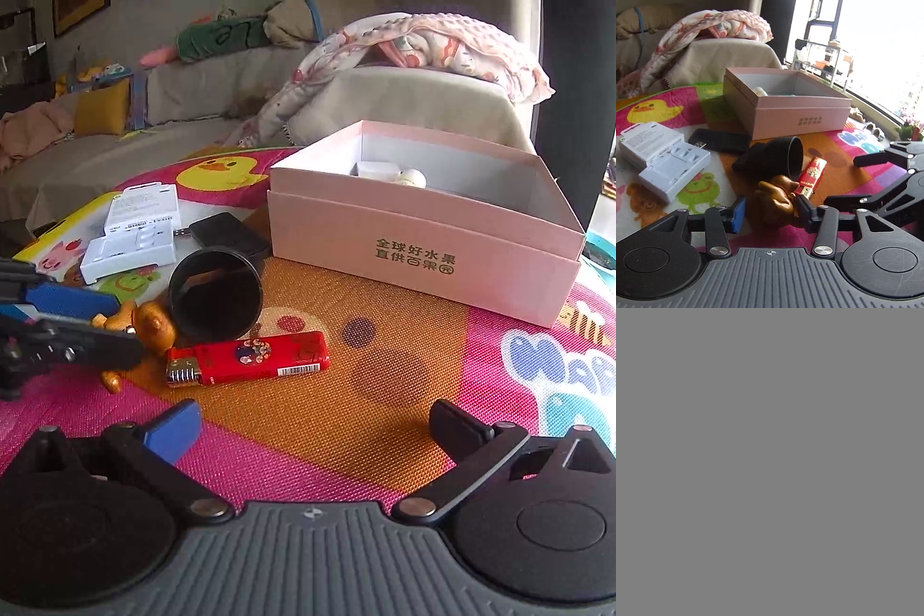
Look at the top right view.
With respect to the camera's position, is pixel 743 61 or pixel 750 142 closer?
pixel 750 142

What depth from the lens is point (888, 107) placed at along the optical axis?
1939 mm

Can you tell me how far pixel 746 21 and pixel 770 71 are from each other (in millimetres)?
228

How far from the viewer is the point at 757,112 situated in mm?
231

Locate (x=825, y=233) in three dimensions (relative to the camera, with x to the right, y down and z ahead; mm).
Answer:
(25, 36, 72)

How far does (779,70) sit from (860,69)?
2.365 metres

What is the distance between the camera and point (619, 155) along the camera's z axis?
17.8 centimetres

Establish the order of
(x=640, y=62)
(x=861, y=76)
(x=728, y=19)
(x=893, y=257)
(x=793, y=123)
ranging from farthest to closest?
1. (x=861, y=76)
2. (x=640, y=62)
3. (x=728, y=19)
4. (x=793, y=123)
5. (x=893, y=257)

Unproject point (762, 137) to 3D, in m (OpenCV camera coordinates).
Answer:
(-0.011, -0.024, 0.263)

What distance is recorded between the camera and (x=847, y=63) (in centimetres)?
195.3

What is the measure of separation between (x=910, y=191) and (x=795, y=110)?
0.192 meters

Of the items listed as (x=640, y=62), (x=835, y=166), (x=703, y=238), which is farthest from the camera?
(x=640, y=62)

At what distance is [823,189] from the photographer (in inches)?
7.91

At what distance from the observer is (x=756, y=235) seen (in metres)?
0.144

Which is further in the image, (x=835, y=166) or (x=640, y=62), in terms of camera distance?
(x=640, y=62)

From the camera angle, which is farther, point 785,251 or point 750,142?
point 750,142

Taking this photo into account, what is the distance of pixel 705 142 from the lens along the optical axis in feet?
0.748

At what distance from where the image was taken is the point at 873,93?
2.093 meters

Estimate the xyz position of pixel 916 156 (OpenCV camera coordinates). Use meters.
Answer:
(0.169, 0.003, 0.153)

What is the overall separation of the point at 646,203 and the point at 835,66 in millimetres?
2245

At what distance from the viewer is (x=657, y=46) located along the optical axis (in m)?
0.383

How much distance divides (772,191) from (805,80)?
14.22 inches

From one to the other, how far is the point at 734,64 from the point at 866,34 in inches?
96.65
